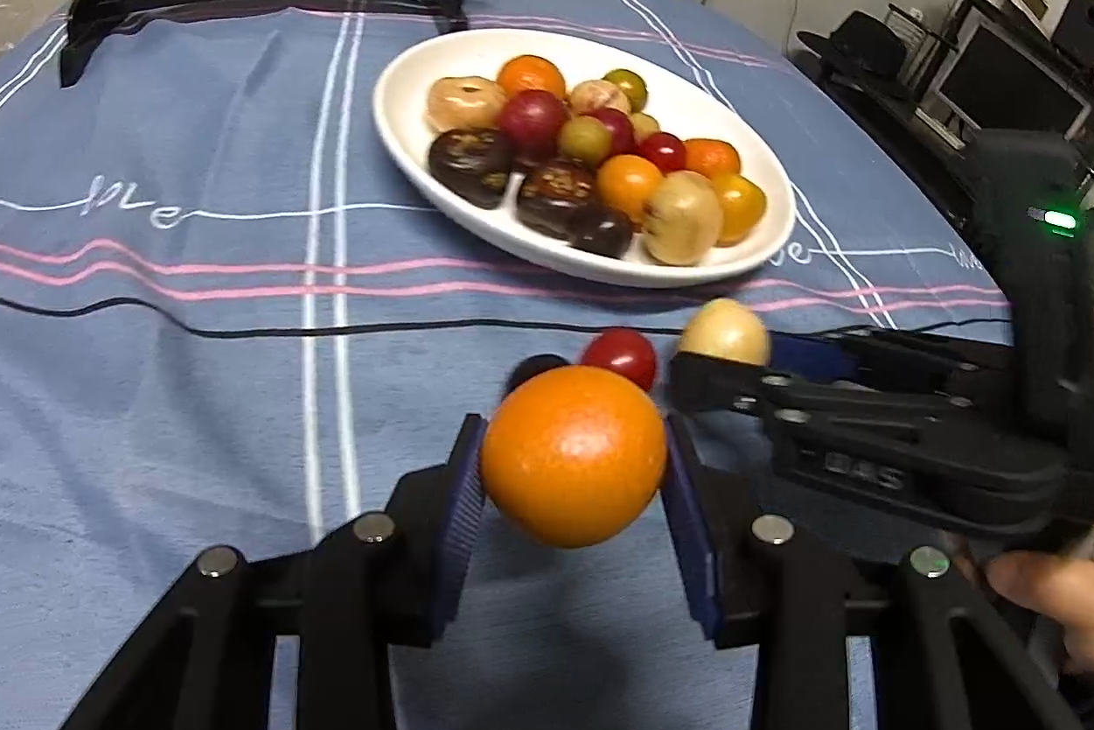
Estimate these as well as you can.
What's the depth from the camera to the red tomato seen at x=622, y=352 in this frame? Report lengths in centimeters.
20.0cm

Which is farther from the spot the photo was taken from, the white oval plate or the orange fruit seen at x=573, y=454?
the white oval plate

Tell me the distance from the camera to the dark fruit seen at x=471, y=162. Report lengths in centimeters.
24.6cm

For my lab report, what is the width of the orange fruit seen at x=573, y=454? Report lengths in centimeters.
3.6cm

